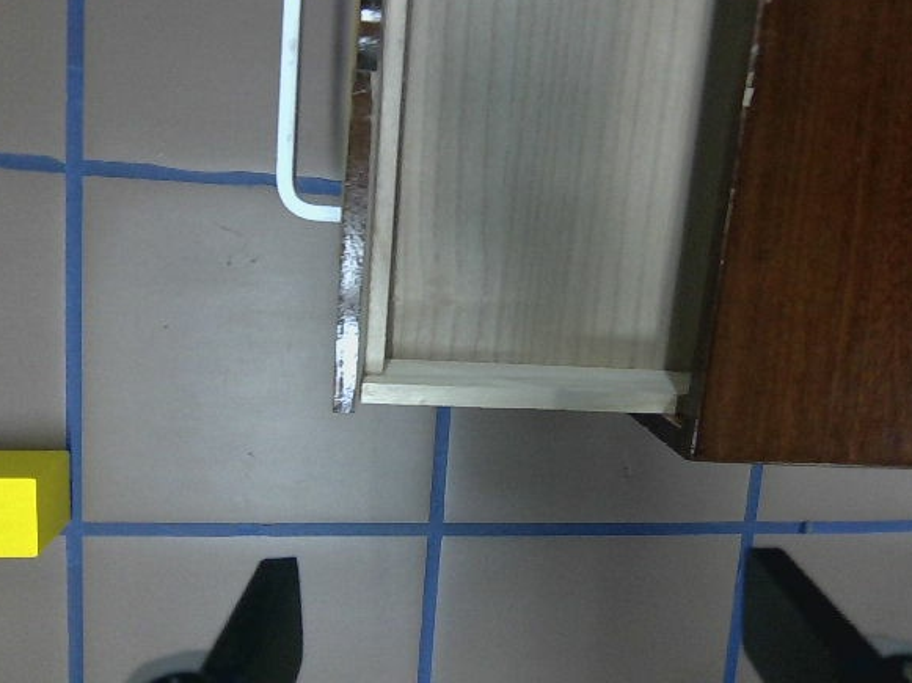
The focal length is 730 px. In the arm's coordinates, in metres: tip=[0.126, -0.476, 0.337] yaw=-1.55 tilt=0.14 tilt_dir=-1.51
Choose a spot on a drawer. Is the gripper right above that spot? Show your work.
Drawer: pixel (534, 165)
Where the gripper would land: (435, 396)
Offset right in the image ≈ 0.058 m
Offset up in the image ≈ 0.107 m
Image right, in the arm's axes = (cos(yaw), sin(yaw)) = (cos(-1.55), sin(-1.55)) = (0.021, -1.000)
Image up, in the arm's axes = (-sin(yaw), cos(yaw)) = (1.000, 0.021)
Move = offset right · image right + offset up · image up = 0.058 · (0.021, -1.000) + 0.107 · (1.000, 0.021) = (0.108, -0.056) m
New position = tip + move = (0.126, -0.476) + (0.108, -0.056) = (0.234, -0.532) m
Distance to move = √(0.108² + (-0.056)²) = 0.122 m
Lined up (within 0.02 m)? 0.122 ≥ 0.02, so no
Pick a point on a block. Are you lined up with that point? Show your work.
Block: pixel (8, 503)
Where the gripper would land: (435, 396)
Offset right in the image ≈ -0.242 m
Offset up in the image ≈ -0.079 m
Image right, in the arm's axes = (cos(yaw), sin(yaw)) = (cos(-1.55), sin(-1.55)) = (0.021, -1.000)
Image up, in the arm's axes = (-sin(yaw), cos(yaw)) = (1.000, 0.021)
Move = offset right · image right + offset up · image up = -0.242 · (0.021, -1.000) + (-0.079) · (1.000, 0.021) = (-0.084, 0.240) m
New position = tip + move = (0.126, -0.476) + (-0.084, 0.240) = (0.042, -0.236) m
Distance to move = √((-0.084)² + 0.240²) = 0.254 m
Lined up (within 0.02 m)? 0.254 ≥ 0.02, so no
